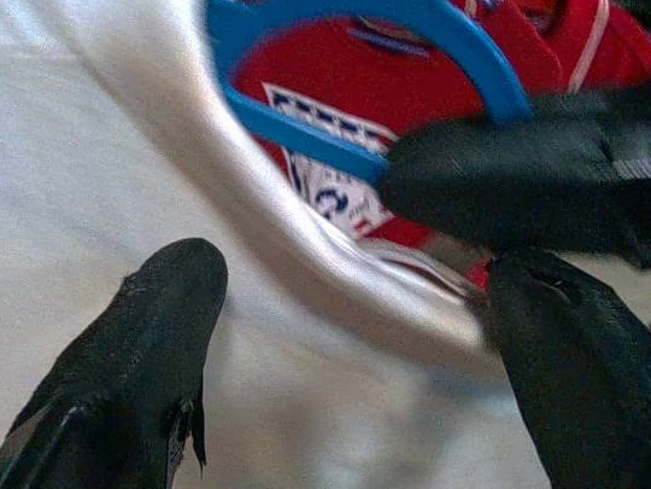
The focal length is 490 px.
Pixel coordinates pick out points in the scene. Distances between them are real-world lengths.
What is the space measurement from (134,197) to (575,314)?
0.342 ft

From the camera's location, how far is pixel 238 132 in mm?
97

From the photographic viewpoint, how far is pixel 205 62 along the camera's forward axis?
0.306 feet

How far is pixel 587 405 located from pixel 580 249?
42 mm

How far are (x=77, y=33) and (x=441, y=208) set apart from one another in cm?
8.4

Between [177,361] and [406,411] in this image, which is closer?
[177,361]

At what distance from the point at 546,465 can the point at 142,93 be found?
10.1 cm

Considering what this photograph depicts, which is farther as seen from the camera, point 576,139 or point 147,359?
point 576,139

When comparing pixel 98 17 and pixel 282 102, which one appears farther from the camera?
pixel 282 102

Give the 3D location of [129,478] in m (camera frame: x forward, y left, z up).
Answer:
(0.065, 0.026, -0.031)

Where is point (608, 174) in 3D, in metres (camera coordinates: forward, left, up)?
(0.089, -0.051, 0.013)

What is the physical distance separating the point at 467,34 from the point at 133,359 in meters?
0.08

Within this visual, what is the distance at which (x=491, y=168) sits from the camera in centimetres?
9.6

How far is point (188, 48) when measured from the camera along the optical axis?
9.2cm

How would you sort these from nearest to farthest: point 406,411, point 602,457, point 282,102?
point 602,457 < point 406,411 < point 282,102

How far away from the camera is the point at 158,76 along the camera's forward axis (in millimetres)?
96

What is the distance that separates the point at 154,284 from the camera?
0.08 metres

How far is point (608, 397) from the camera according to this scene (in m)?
0.06

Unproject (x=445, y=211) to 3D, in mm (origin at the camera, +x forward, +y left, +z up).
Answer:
(103, -25, 7)

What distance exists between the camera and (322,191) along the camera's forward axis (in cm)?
53.0

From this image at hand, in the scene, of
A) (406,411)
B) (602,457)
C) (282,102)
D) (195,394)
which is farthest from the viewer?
(282,102)

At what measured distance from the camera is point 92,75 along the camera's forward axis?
112 millimetres
